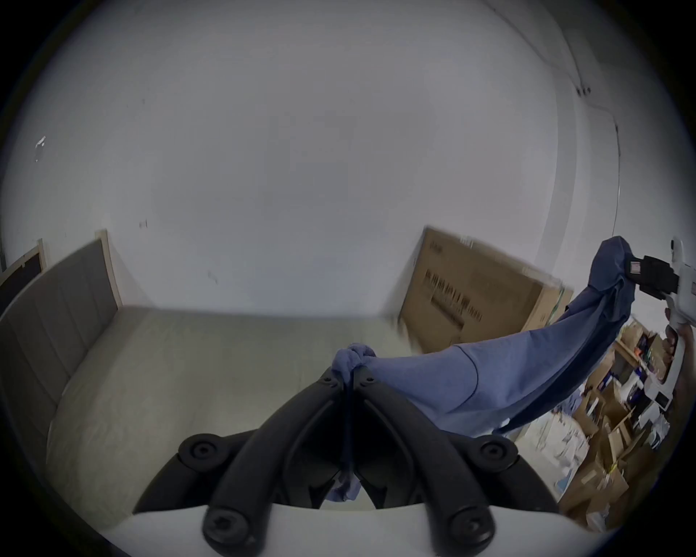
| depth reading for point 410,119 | 666 millimetres |
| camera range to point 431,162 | 780 millimetres |
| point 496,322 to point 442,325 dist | 248 millimetres |
